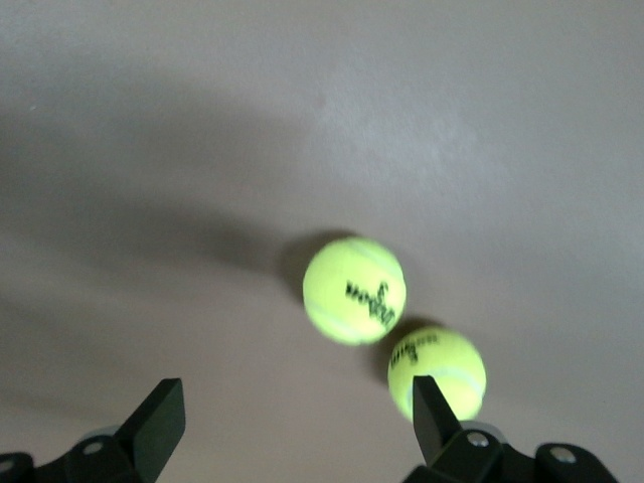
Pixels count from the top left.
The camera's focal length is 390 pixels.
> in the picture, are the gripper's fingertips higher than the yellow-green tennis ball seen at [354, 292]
no
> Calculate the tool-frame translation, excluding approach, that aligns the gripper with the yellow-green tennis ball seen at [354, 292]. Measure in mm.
right: 29 millimetres, up: 24 millimetres
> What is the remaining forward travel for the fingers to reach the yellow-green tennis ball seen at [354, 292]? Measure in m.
approximately 0.066 metres
